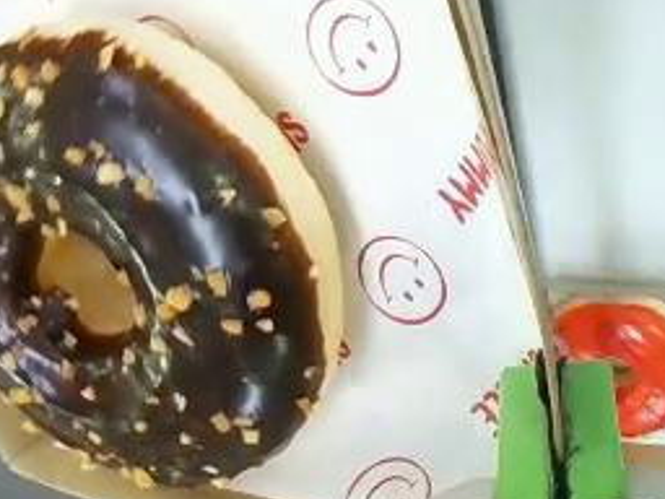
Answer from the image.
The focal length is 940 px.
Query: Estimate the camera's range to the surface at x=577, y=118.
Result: 0.462 m or so.
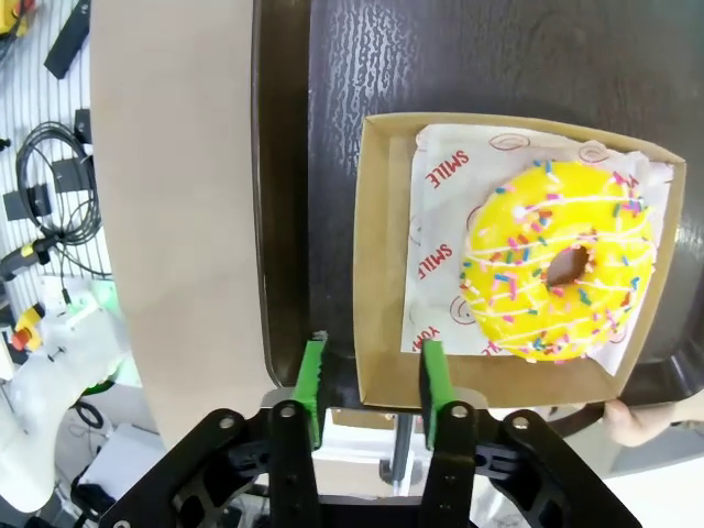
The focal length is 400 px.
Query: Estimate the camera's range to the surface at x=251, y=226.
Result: 0.426 m or so.
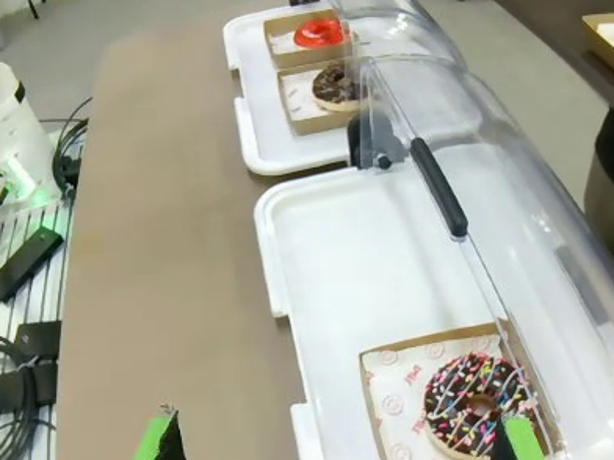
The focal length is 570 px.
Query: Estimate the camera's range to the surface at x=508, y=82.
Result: 2.226 m or so.
